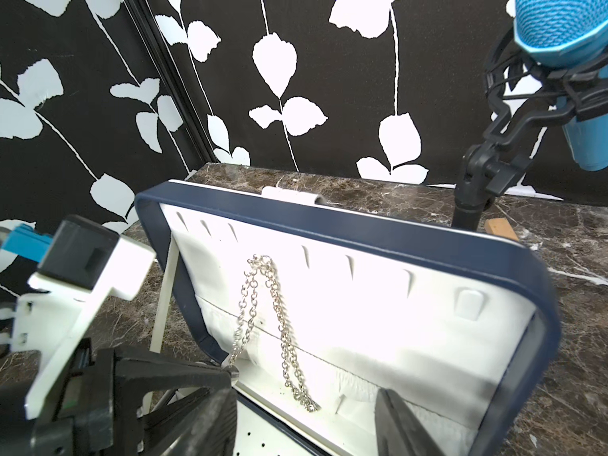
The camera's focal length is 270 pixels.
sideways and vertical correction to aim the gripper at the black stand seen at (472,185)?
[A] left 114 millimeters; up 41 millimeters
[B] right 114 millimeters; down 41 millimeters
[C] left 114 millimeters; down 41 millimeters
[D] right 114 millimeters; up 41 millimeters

D

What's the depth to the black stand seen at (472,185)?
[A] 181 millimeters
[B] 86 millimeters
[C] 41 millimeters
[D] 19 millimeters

A

